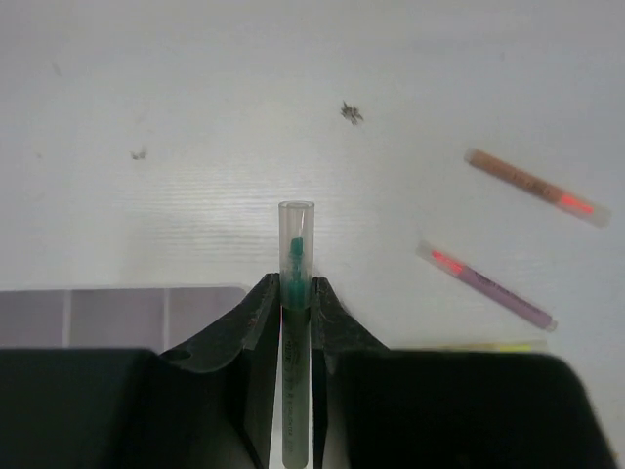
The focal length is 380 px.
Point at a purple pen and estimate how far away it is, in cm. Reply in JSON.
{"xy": [441, 259], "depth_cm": 30.6}
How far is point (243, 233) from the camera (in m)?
0.326
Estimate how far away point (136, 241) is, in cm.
33.5
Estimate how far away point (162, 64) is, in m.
0.356
